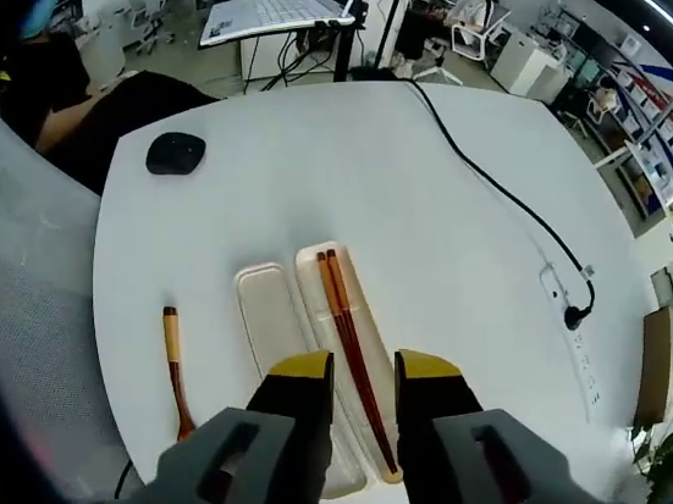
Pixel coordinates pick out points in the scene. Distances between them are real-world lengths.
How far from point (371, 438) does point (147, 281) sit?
0.28m

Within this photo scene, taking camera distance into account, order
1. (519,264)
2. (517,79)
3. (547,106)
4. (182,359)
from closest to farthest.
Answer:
(182,359), (519,264), (517,79), (547,106)

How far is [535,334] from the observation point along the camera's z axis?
0.25m

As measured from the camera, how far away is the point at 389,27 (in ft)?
4.25

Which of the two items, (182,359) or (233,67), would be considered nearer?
(182,359)

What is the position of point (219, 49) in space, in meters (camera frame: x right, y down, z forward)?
(-1.328, -2.120, 1.923)

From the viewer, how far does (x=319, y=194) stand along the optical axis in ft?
0.98

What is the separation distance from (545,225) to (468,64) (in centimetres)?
337.7

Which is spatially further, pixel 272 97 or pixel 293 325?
pixel 272 97

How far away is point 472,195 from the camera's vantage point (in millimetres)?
328

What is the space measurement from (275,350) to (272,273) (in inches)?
2.95

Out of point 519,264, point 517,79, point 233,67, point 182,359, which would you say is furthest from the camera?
point 517,79

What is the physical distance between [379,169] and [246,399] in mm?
309

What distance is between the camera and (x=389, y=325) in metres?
0.24

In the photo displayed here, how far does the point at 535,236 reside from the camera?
314 mm

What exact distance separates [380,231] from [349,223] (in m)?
0.04

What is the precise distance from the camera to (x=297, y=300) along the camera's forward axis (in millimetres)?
243

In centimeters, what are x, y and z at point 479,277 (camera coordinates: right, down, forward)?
(16.9, 3.3, 27.5)

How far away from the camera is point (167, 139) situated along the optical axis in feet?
0.90

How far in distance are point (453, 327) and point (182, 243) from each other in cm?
30.9

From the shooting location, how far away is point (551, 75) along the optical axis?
1878 millimetres

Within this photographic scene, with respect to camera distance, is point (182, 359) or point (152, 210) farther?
point (152, 210)

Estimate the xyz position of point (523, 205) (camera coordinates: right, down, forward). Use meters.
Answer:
(0.271, -0.065, 0.302)
